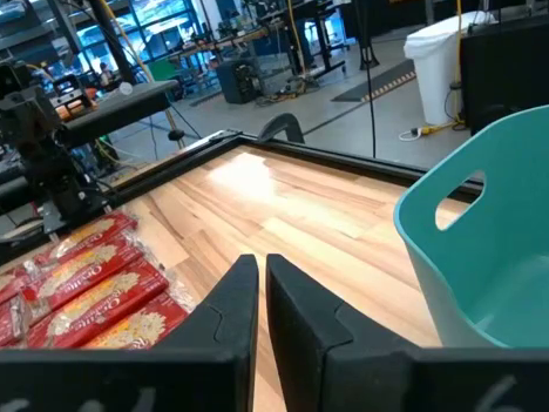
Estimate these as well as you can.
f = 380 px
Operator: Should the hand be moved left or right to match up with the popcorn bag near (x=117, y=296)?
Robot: left
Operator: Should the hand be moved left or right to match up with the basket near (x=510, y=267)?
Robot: right
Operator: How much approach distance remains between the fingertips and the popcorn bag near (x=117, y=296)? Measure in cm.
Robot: 26.7
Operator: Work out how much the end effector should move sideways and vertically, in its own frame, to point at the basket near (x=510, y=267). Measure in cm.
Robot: right: 20.2 and down: 9.0
